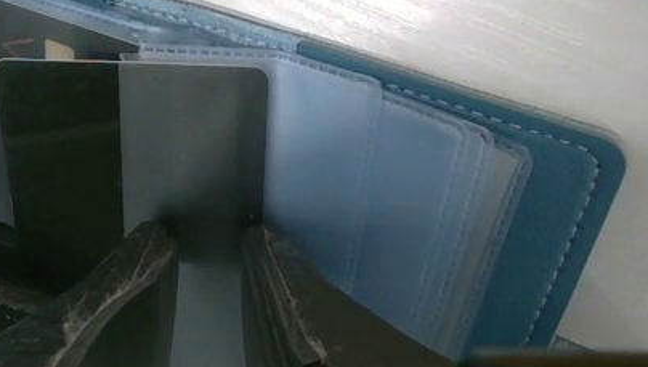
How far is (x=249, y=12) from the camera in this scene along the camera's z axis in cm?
13.3

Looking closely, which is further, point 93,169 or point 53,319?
point 93,169

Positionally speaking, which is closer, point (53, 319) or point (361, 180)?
point (53, 319)

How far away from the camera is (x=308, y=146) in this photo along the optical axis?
13.6 centimetres

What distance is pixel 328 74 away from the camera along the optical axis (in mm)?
128

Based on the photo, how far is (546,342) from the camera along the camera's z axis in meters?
0.134

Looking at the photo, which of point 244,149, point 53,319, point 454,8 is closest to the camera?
point 53,319

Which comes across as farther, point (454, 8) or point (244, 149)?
point (244, 149)

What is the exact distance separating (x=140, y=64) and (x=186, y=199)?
3.0 cm

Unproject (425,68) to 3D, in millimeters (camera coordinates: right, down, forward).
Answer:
(17, -20, 123)

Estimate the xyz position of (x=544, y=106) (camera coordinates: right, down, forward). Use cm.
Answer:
(3.5, -1.3, 11.8)

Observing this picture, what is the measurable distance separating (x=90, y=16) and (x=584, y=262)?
10.6 cm

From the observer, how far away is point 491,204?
4.97 inches

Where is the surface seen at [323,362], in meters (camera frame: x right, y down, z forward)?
(0.000, 0.019, 0.074)

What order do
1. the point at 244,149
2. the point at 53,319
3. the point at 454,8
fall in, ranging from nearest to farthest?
the point at 53,319, the point at 454,8, the point at 244,149

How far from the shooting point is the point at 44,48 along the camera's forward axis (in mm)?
149

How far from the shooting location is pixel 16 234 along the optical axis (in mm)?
152

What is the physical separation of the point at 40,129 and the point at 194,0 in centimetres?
4.2

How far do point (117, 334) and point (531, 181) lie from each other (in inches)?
2.89

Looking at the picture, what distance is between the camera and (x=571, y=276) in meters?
0.127

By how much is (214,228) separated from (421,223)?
0.044 m

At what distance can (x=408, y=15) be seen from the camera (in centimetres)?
12.0

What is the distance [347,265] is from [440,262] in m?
0.019
